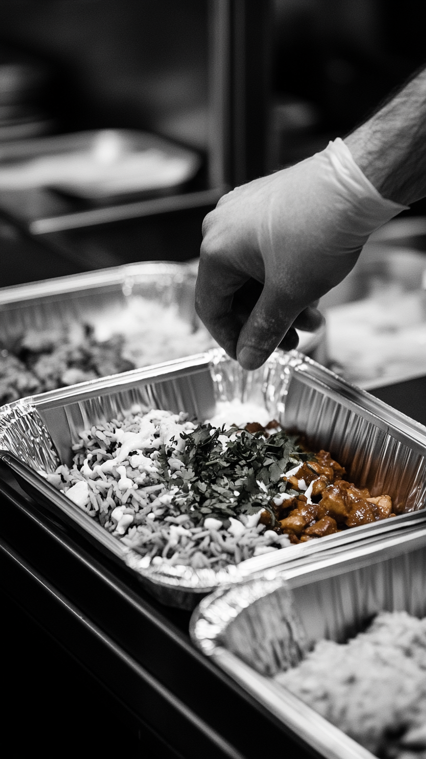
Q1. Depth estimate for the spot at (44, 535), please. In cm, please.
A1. Its depth is about 84.8 cm.

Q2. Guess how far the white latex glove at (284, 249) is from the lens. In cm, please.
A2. 81.4 cm or so.

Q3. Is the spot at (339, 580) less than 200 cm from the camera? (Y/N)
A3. Y

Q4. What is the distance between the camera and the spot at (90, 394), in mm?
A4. Its depth is about 971 mm.

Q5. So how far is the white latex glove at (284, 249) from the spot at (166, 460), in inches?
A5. About 6.6 in.

